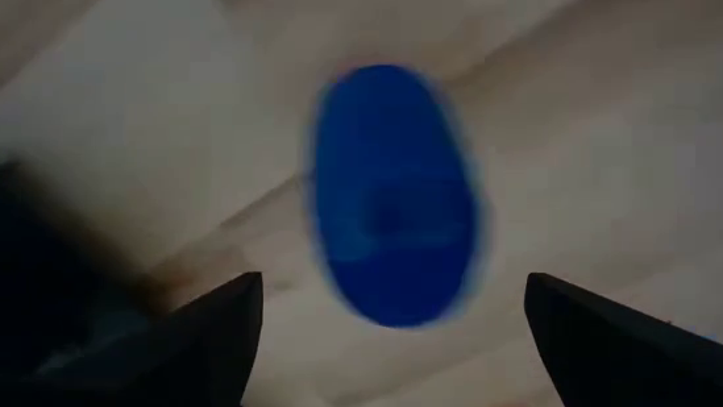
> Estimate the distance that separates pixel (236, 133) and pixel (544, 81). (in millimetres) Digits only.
125
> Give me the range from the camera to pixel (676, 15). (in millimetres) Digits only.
159
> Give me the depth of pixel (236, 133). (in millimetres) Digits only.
176
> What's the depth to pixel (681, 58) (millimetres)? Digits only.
166
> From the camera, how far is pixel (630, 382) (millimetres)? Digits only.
70
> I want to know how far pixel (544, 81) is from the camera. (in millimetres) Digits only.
169
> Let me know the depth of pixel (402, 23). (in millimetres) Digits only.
159
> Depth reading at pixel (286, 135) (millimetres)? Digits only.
176
